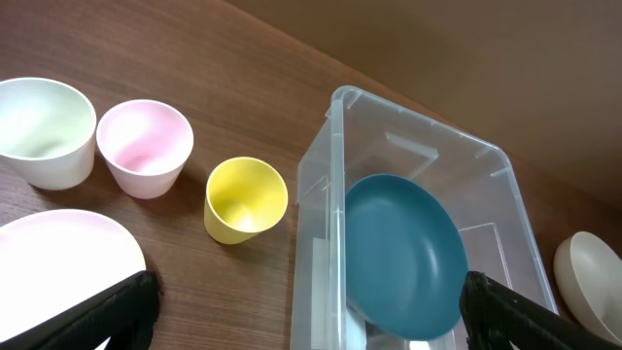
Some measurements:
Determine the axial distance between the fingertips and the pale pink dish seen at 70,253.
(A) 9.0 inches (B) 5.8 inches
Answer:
B
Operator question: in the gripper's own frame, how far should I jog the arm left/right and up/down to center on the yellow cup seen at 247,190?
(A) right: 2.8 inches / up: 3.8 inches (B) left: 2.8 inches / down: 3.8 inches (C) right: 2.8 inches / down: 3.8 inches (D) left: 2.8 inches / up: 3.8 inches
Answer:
B
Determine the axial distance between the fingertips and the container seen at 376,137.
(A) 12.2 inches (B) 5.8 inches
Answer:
A
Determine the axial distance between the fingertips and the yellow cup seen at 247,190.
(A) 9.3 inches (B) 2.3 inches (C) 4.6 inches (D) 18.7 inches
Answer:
A
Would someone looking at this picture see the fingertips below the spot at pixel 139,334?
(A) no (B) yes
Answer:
A
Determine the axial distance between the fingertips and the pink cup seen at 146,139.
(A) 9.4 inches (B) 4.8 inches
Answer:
A
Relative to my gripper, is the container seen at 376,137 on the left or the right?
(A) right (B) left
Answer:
A
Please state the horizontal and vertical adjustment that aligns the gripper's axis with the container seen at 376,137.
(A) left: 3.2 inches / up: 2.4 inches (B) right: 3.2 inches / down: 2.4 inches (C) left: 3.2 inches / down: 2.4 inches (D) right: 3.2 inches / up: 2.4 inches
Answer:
B
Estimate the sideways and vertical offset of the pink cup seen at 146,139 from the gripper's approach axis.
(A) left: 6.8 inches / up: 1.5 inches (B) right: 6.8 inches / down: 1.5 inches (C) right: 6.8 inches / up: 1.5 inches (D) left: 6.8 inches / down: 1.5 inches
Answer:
D
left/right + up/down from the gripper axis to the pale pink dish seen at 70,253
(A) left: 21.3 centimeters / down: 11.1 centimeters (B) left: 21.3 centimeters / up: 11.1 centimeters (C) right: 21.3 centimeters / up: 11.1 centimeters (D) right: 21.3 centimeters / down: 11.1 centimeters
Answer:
A
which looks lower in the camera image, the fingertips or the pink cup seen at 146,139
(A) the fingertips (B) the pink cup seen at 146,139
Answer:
A
